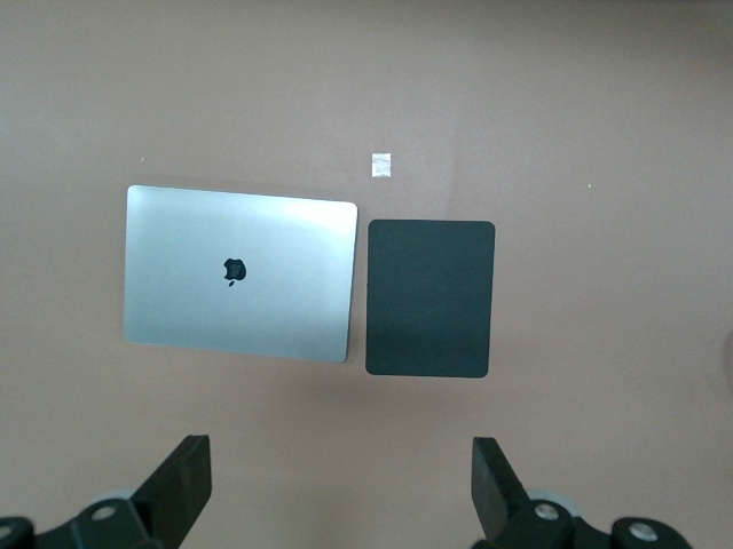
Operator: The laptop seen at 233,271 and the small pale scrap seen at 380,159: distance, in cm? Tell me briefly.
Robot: approx 24.2cm
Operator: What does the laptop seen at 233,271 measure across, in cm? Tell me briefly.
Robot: Around 21.1cm, I'd say.
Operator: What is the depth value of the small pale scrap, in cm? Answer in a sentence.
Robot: Its depth is about 56.9cm.
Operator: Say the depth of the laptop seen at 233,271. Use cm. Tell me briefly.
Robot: Depth: 58.4cm.
